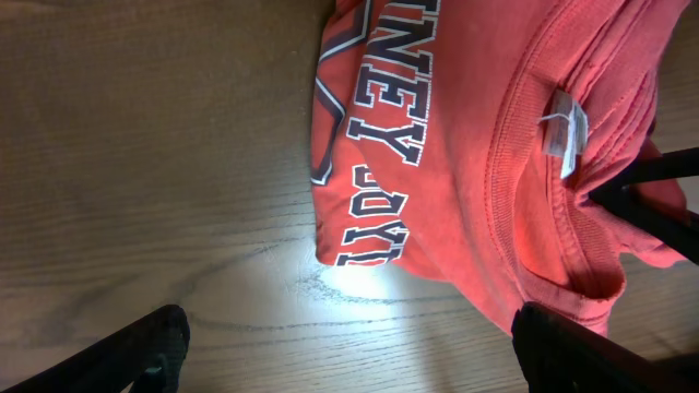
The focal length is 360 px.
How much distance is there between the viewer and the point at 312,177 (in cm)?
24.8

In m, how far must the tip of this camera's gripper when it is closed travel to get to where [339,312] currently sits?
0.204

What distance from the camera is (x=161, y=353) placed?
8.2 centimetres

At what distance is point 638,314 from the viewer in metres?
0.311

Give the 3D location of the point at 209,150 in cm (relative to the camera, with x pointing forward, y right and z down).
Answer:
(24.6, -9.9, -3.3)

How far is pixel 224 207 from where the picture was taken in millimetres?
258

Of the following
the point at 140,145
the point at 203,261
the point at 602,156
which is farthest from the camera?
the point at 203,261

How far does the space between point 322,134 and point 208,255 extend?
0.128 meters

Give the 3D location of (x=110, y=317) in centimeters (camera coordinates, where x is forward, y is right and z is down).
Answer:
(27.5, -18.9, 9.4)

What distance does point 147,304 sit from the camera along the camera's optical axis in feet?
0.900

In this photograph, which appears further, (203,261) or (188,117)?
(203,261)

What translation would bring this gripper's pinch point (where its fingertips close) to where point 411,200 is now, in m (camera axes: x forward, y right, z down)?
(0.120, 0.037, -0.032)

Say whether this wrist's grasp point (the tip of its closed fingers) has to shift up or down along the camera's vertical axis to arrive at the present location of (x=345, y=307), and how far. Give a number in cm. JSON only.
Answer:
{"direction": "down", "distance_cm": 5.6}

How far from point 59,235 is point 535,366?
30.7 centimetres

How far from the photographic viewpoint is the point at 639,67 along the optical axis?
6.26 inches

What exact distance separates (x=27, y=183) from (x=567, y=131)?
336 millimetres

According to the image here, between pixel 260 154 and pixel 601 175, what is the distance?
0.202 m

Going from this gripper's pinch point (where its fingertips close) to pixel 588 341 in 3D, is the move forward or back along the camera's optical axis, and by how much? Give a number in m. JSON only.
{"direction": "back", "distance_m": 0.025}

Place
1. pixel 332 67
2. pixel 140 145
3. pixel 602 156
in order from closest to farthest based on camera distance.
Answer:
pixel 602 156, pixel 332 67, pixel 140 145

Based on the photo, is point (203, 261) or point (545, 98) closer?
point (545, 98)

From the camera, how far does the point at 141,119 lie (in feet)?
0.776

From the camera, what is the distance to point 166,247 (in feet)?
0.862

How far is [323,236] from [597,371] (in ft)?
0.688

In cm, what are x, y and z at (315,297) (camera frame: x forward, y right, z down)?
(28.4, -2.9, 8.0)

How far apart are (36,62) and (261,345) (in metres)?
0.253

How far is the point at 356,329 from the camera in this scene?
0.967 feet
